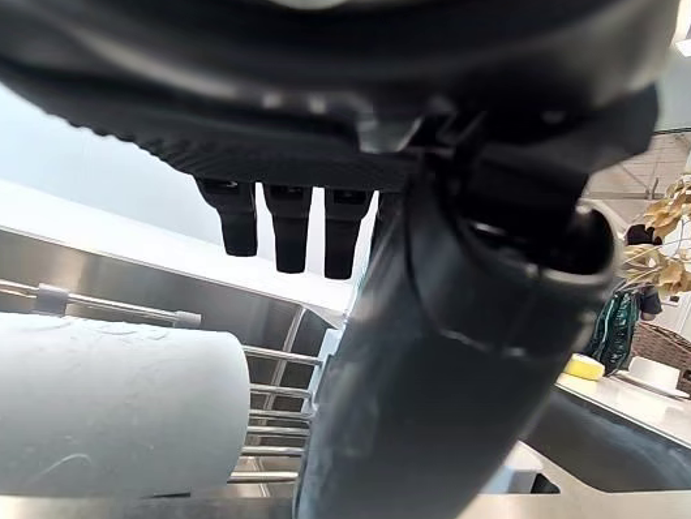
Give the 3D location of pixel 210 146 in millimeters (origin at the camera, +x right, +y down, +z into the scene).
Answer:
(-22, -18, 65)

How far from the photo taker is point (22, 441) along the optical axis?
133 millimetres

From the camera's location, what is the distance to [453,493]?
6.6 cm

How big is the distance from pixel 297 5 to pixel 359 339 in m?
0.046

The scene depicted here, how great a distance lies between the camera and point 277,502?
11.0 cm

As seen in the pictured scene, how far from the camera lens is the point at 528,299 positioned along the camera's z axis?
49 mm

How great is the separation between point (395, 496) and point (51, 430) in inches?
5.17

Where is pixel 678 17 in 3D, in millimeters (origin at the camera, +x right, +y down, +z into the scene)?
(38, -28, 45)

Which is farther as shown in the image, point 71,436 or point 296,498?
point 71,436

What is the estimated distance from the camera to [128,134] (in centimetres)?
6.3

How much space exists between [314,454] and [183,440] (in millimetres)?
79

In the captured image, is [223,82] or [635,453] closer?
[223,82]

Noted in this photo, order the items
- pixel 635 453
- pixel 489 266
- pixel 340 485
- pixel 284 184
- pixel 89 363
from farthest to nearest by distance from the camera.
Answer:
pixel 635 453
pixel 89 363
pixel 284 184
pixel 340 485
pixel 489 266

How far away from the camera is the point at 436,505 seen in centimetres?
6.8

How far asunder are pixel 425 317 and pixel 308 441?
4.3 cm

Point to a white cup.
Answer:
[71, 393]

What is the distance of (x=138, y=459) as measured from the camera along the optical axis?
5.60 inches

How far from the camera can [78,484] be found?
0.455 ft
